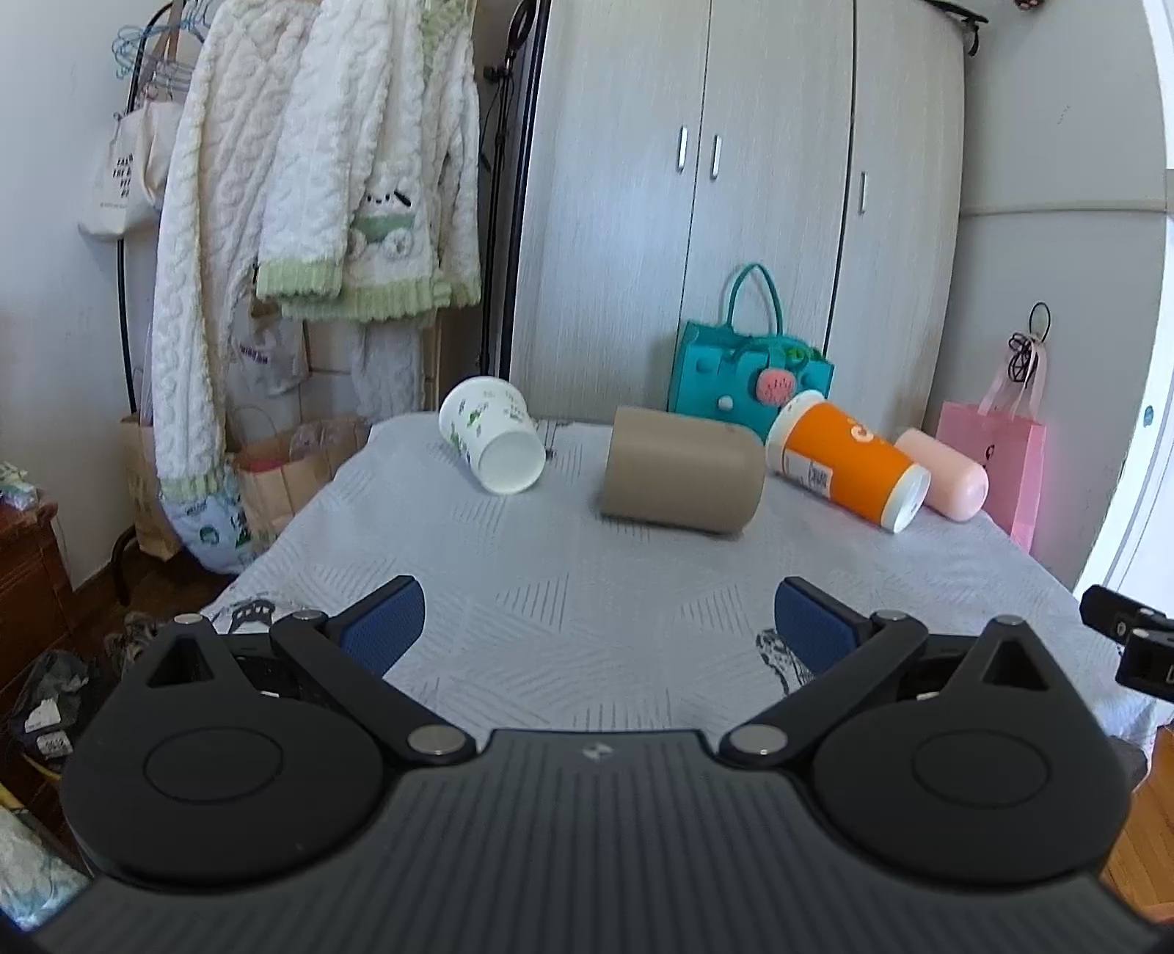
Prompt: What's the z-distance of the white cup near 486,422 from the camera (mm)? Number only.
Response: 385

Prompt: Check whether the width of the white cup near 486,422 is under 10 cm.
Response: yes

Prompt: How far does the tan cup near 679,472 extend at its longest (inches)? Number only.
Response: 4.1

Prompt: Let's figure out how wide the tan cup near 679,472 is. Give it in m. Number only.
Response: 0.073

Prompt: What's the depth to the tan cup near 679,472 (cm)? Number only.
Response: 34.6

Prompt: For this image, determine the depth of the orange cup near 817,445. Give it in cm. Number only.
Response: 43.7

